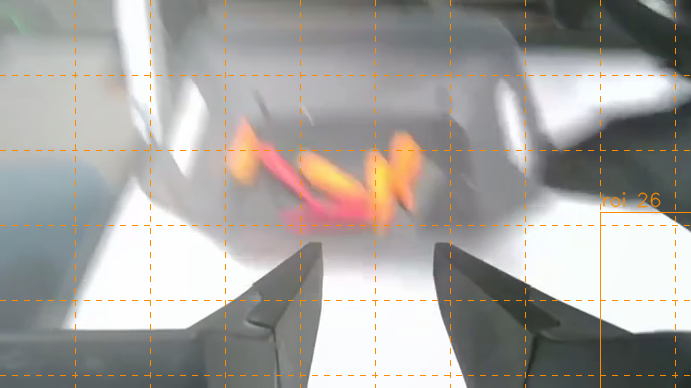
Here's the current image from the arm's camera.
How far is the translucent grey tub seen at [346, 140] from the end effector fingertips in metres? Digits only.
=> 0.166
